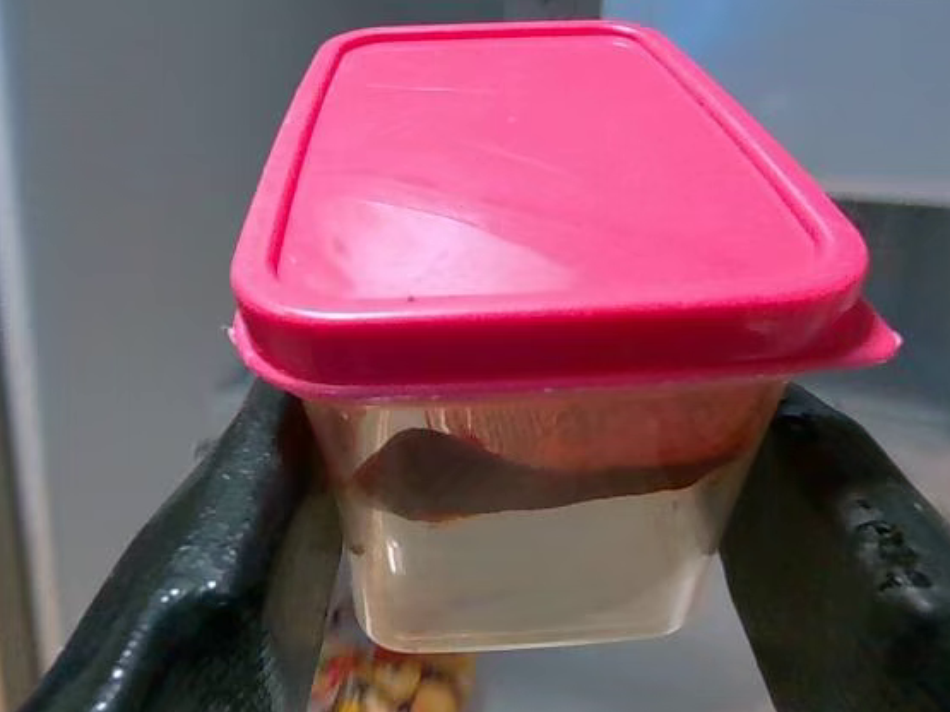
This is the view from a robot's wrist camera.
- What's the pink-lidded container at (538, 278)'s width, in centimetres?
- 5.9 centimetres
